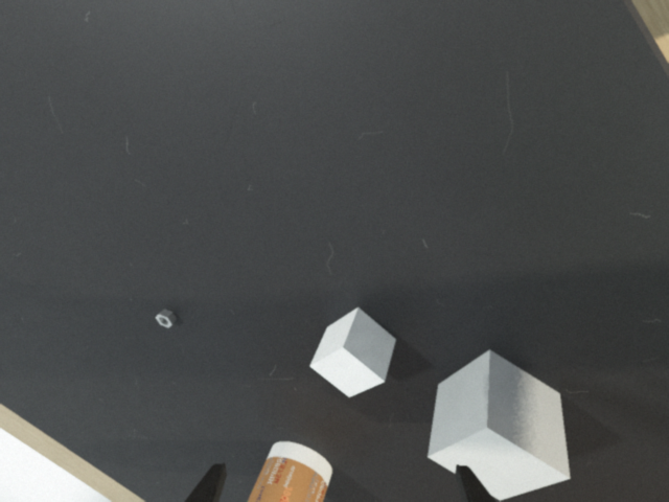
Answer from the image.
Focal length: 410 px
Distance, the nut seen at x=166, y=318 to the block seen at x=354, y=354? ~16.6 centimeters.
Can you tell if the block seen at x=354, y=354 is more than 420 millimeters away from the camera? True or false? False.
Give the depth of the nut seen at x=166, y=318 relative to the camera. ~31.7 centimeters.
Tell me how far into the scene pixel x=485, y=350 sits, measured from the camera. ~24.0 centimeters.
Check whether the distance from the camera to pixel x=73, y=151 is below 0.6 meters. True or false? True.
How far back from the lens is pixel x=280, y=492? ~35.4 centimeters.
